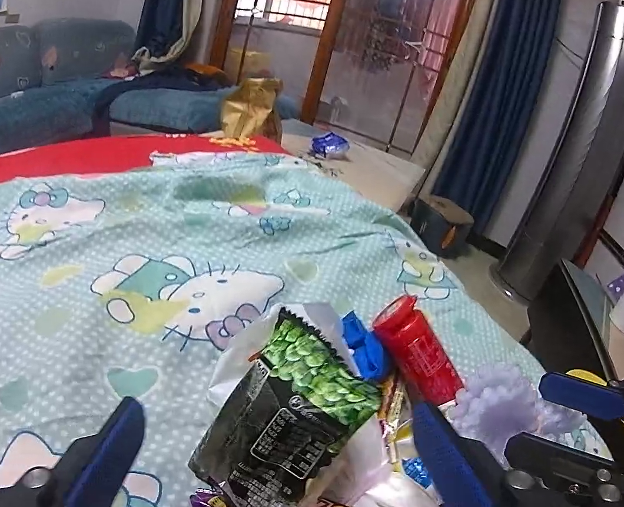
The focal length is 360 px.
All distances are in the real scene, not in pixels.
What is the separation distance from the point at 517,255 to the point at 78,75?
119.76 inches

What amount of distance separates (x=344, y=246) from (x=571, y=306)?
1.055 meters

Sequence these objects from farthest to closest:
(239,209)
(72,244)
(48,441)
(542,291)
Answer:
(542,291), (239,209), (72,244), (48,441)

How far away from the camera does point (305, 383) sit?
0.108 metres

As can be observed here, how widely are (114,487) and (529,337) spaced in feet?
5.028

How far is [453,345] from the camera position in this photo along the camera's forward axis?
0.274 metres

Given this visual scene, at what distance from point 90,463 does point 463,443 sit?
95mm

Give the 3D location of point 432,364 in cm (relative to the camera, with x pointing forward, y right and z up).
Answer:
(18.3, 6.7, -5.8)

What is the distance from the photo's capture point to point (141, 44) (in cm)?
204.7

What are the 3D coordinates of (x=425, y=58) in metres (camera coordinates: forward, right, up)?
(2.068, 0.767, 1.313)

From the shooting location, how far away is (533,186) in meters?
1.880

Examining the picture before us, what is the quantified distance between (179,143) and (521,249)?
177.0 centimetres

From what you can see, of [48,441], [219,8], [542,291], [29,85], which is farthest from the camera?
[219,8]

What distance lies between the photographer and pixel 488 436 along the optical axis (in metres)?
0.133

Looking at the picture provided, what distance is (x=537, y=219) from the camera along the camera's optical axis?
5.304ft

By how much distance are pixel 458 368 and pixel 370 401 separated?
18.5 cm

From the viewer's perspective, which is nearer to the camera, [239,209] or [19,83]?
[239,209]

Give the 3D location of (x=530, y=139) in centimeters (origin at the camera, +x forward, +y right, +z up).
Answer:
(178.5, 129.1, 71.2)

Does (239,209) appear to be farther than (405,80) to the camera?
No

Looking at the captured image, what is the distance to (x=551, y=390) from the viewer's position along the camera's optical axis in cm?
16.3

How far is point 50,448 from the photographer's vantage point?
0.115 metres

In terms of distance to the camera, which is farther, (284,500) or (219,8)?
(219,8)

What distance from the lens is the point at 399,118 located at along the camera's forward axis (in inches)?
89.64
